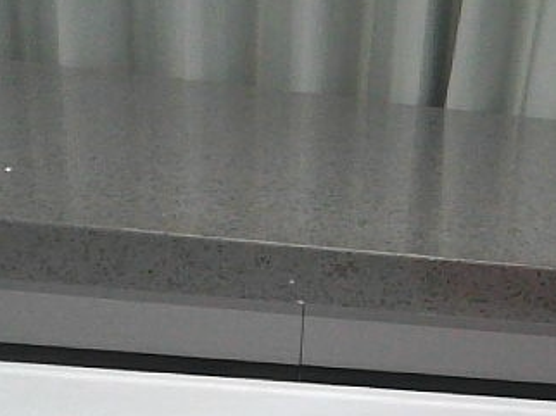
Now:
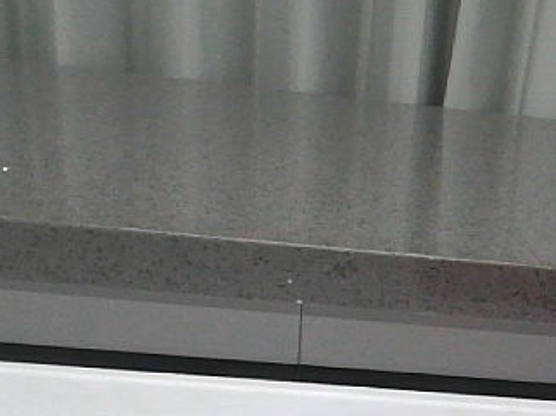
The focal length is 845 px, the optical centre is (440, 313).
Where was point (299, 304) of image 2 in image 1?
[301, 305]
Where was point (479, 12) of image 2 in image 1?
[480, 14]
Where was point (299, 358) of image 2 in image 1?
[301, 358]
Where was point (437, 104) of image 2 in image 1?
[439, 105]
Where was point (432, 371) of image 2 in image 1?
[433, 372]
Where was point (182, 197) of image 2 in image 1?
[184, 198]
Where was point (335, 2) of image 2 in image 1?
[337, 4]
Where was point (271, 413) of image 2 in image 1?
[273, 413]
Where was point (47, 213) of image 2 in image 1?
[49, 213]
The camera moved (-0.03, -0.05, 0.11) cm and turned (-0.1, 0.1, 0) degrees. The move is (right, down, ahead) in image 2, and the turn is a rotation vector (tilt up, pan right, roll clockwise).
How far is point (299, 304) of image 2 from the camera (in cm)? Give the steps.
Match in image 1: (301, 305)
Lens distortion: small
Corrected for the turn = (301, 305) rotated by (0.1, -0.1, 0) degrees = (299, 304)
Disparity in x = 299 − 299 = 0 px, too small to triangulate
Depth ≈ 55.1 cm
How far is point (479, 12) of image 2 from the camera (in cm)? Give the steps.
Match in image 1: (480, 14)
Lens distortion: small
Corrected for the turn = (480, 14) rotated by (0.1, -0.1, 0) degrees = (479, 12)
Disparity in x = 479 − 479 = 0 px, too small to triangulate
Depth ≈ 102.4 cm
